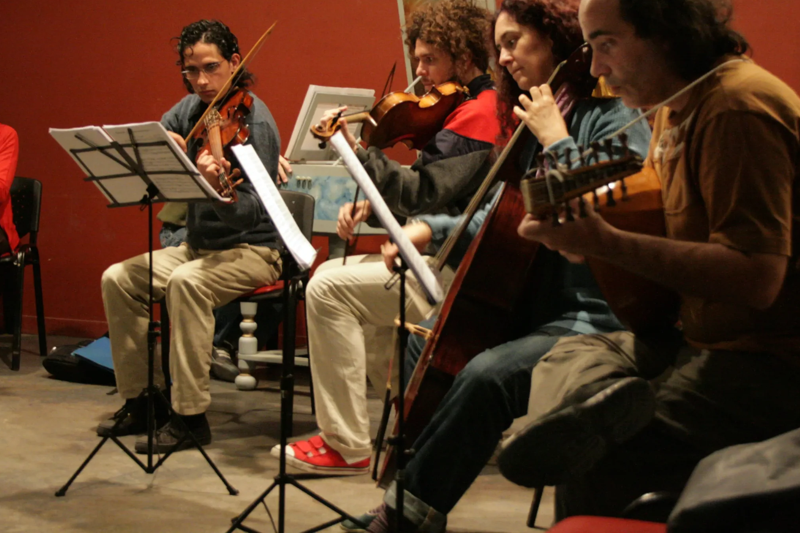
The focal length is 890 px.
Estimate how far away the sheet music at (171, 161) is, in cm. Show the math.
Edge pixels: (103, 126), (225, 199)
Actual size ≈ 40.8 cm
Size in the image = sqrt((225 - 103)^2 + (199 - 126)^2) = 142 px
Distance = focal length * actual size / size in the image = 890 * 40.8 / 142 = 255.7 cm
